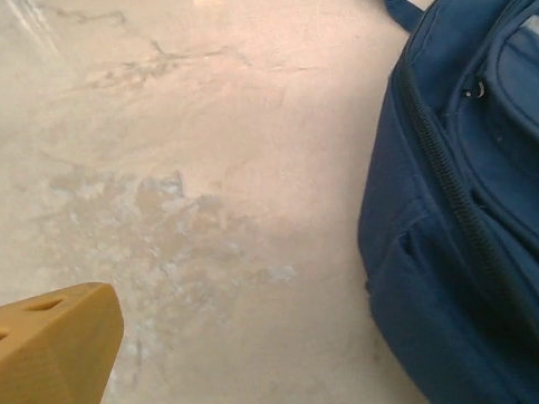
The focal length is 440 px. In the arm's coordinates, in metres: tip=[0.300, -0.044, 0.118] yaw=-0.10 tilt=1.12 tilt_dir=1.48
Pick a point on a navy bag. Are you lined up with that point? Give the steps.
Navy bag: at (531, 156)
Where the gripper would land if it went straight down: (337, 380)
Offset right in the image ≈ 0.072 m
Offset up in the image ≈ 0.064 m
Image right, in the arm's axes = (cos(yaw), sin(yaw)) = (cos(-0.10), sin(-0.10)) = (0.995, -0.100)
Image up, in the arm's axes = (-sin(yaw), cos(yaw)) = (0.100, 0.995)
Move = offset right · image right + offset up · image up = 0.072 · (0.995, -0.100) + 0.064 · (0.100, 0.995) = (0.078, 0.056) m
Target = tip + move = (0.300, -0.044) + (0.078, 0.056) = (0.378, 0.012) m
Length of the move = √(0.078² + 0.056²) = 0.096 m
Lined up (within 0.02 m)? 0.096 ≥ 0.02, so no
